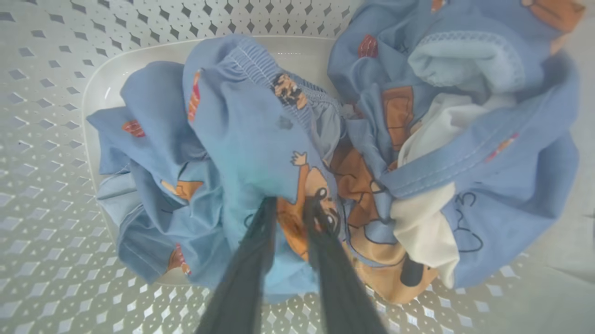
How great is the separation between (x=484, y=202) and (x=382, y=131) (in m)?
0.059

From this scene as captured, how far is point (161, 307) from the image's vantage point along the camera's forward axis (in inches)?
5.87

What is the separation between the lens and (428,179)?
9.8 centimetres

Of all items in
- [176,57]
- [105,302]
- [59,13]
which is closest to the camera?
[59,13]

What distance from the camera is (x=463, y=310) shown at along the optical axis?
0.133m

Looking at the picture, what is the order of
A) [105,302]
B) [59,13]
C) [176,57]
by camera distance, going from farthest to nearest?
[176,57] > [105,302] > [59,13]

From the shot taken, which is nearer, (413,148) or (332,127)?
(413,148)

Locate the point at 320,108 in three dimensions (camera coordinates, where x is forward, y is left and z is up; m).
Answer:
(0.134, -0.012, 0.041)

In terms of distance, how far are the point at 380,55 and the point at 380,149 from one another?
2.17 inches

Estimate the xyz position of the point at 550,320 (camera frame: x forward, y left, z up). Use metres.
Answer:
(0.105, -0.125, -0.071)

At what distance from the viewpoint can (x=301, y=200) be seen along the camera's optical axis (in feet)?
0.319

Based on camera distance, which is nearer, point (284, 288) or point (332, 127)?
point (284, 288)

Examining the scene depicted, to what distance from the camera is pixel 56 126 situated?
11.6 cm

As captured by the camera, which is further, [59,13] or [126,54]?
[126,54]

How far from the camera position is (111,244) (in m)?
0.144

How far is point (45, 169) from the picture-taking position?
111mm

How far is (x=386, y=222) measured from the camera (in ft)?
0.424

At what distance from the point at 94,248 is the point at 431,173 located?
18.9cm

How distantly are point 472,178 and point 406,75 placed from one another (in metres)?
0.058

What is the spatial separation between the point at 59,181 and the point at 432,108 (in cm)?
19.2

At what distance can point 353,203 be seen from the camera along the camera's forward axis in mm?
141

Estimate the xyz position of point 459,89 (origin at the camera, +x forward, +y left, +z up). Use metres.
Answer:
(0.096, -0.068, 0.038)

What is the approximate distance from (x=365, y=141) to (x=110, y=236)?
172mm
